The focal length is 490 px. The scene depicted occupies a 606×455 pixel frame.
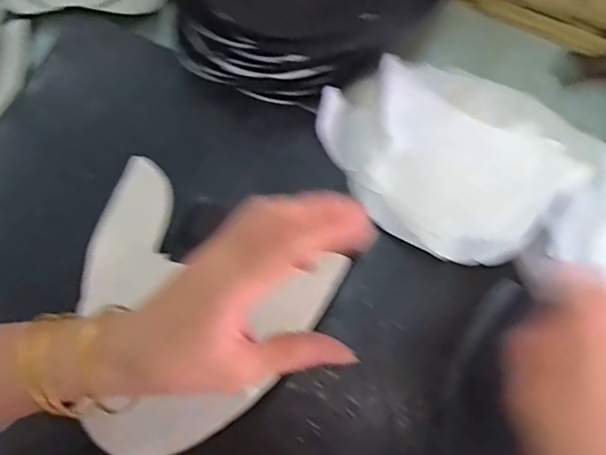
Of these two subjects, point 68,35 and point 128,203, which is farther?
point 68,35

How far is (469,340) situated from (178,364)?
0.225 meters

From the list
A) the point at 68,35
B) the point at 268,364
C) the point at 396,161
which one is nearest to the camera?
the point at 268,364

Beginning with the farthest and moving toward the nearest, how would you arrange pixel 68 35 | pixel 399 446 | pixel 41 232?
1. pixel 41 232
2. pixel 68 35
3. pixel 399 446

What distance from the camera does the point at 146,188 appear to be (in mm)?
404

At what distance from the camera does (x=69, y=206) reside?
499mm

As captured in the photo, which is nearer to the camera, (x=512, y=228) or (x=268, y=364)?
(x=268, y=364)

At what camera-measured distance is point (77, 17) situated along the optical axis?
45.7 cm

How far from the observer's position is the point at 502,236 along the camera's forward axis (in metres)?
0.372

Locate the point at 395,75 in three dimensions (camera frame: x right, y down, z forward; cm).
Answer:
(7.7, -12.6, 40.3)

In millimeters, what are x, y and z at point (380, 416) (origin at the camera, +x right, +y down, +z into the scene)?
(57, 139, 360)

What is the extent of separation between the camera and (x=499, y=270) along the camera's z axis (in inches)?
14.43

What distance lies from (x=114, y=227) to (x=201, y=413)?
16.3 cm

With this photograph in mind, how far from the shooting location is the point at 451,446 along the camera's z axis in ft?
1.152

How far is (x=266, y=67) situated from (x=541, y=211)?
243 mm

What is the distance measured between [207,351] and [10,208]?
13.84 inches

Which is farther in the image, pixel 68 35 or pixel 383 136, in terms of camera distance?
pixel 68 35

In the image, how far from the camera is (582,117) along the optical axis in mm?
478

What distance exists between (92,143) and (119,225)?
12.2 centimetres

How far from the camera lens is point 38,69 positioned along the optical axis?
0.468 metres

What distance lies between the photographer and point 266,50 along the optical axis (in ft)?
1.237

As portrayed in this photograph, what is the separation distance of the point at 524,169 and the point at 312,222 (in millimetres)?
230

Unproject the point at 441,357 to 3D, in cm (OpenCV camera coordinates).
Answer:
(10.3, 9.7, 36.5)
